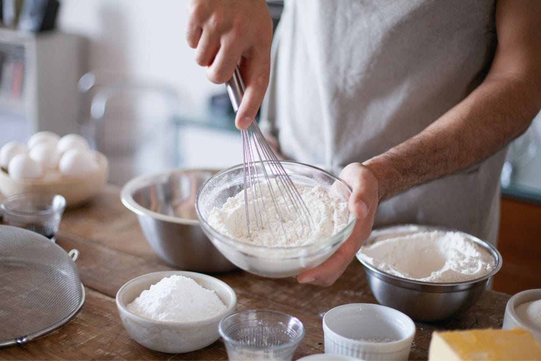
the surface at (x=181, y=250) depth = 1.08 m.
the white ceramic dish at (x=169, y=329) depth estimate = 0.89 m.
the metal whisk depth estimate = 0.94 m.
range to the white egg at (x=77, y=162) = 1.30 m.
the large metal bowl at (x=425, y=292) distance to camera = 0.96 m.
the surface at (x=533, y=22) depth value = 1.10 m.
